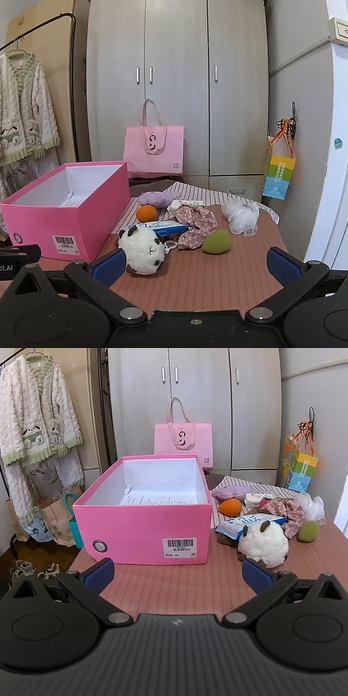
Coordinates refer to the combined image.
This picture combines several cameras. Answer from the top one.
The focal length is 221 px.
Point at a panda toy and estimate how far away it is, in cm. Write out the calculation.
Location: (143, 250)
Edge pixels: (134, 225), (151, 274)
Size in the image = √((151 - 134)² + (274 - 225)²) = 52 px
Actual size ≈ 7.7 cm
Depth = focal length · actual size / size in the image = 221 · 7.7 / 52 = 32.7 cm
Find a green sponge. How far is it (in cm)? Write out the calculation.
Location: (217, 241)
Edge pixels: (202, 244), (230, 240)
Size in the image = √((230 - 202)² + (244 - 240)²) = 28 px
Actual size ≈ 5.0 cm
Depth = focal length · actual size / size in the image = 221 · 5.0 / 28 = 39.5 cm
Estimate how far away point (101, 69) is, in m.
1.00
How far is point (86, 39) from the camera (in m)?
1.04
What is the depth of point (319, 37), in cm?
51.4
